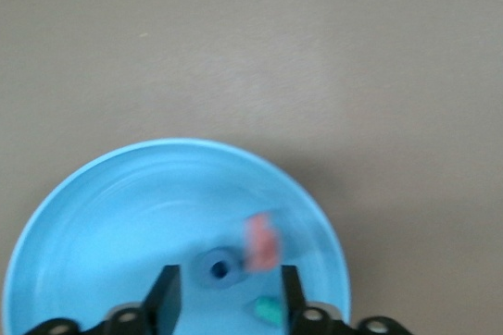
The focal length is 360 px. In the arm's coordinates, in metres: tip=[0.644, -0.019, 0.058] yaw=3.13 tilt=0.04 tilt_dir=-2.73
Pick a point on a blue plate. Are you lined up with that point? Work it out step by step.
Blue plate: at (102, 238)
Spot straight below the gripper: (231, 239)
Gap right in the picture ≈ -0.080 m
Gap up in the picture ≈ 0.004 m
Picture right, in the arm's axes = (cos(yaw), sin(yaw)) = (cos(3.13), sin(3.13)) = (-1.000, 0.012)
Picture up, in the arm's axes = (-sin(yaw), cos(yaw)) = (-0.012, -1.000)
Move = gap right × picture right + gap up × picture up = -0.080 × (-1.000, 0.012) + 0.004 × (-0.012, -1.000) = (0.080, -0.005) m
Goal = tip + move = (0.644, -0.019) + (0.080, -0.005) = (0.724, -0.024) m
Distance to move = √(0.080² + (-0.005)²) = 0.080 m
Lined up (within 0.02 m)? 0.080 ≥ 0.02, so no
